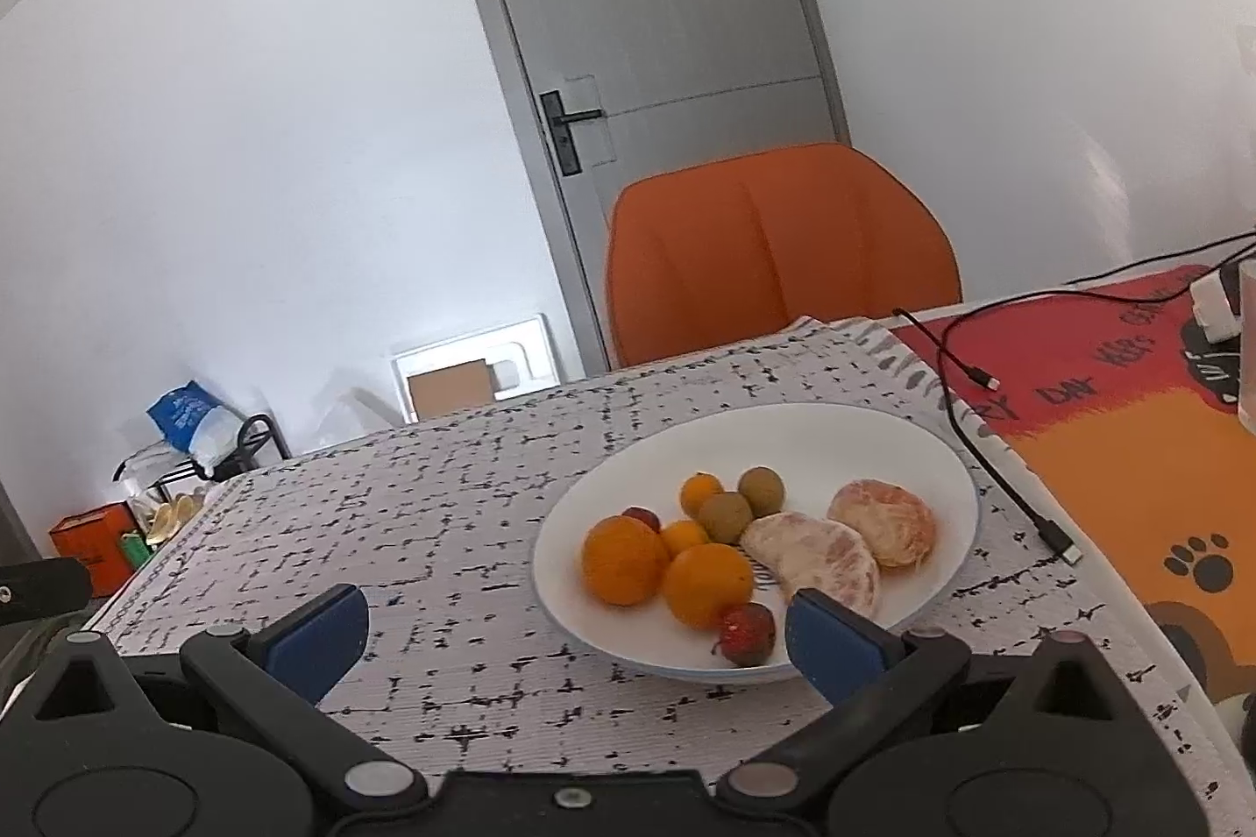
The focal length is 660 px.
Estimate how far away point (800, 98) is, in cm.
155.1
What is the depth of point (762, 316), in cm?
82.5
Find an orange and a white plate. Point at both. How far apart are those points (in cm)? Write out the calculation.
Orange: pixel (708, 578), depth ~ 25.9 cm
White plate: pixel (819, 447), depth ~ 34.5 cm
Offset in the image plane ~ 9.6 cm
Depth offset = 34.5 - 25.9 = 8.6 cm
Total distance = sqrt(offset in the image plane**2 + depth offset**2) = sqrt(9.6**2 + 8.6**2) = 12.9 cm
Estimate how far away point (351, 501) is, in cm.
50.8
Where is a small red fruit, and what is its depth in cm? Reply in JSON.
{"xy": [747, 625], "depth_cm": 23.6}
